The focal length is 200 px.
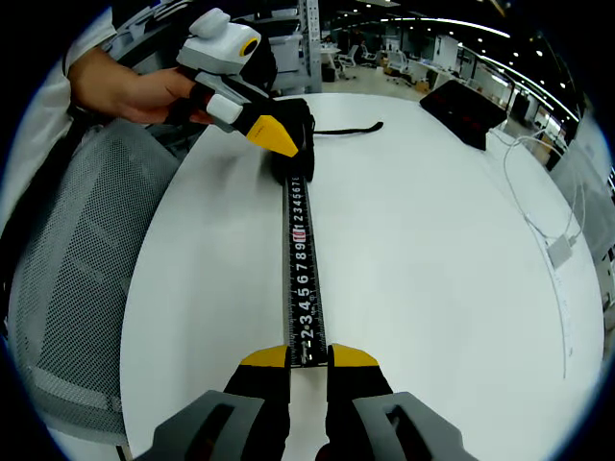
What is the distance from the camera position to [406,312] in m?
0.146

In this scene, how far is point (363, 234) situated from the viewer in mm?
186

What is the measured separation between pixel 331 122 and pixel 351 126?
37 millimetres

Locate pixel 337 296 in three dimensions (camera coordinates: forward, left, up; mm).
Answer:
(157, -21, -41)

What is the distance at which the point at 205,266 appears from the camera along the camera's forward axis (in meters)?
0.173

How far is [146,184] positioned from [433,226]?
15.26 inches

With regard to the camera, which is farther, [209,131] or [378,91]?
[378,91]

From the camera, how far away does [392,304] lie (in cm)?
15.0

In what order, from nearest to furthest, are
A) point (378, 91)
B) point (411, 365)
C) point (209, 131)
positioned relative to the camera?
point (411, 365), point (209, 131), point (378, 91)

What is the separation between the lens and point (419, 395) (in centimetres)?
10.8

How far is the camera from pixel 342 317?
0.483 feet

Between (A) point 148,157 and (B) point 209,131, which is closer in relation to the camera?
(A) point 148,157

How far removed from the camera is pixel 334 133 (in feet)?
0.905

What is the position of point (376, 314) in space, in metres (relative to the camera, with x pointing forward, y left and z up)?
(0.147, -0.051, -0.055)

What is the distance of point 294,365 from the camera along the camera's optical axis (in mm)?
104

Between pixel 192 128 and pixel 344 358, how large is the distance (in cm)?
158.4

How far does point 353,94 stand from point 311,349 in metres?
0.556

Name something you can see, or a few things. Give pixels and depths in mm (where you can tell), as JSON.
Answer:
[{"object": "blade", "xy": [300, 260], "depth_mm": 143}, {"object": "case", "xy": [293, 134], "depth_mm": 176}, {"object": "grey mesh chair", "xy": [78, 250]}]
